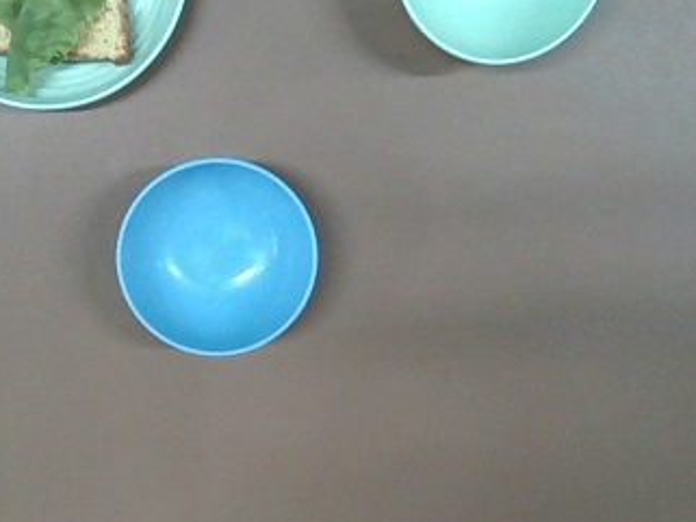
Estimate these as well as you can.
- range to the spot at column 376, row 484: 25.9 in.
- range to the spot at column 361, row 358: 25.2 in.
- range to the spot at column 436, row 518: 26.4 in.
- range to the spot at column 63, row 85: 22.4 in.
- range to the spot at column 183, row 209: 23.4 in.
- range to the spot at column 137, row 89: 23.1 in.
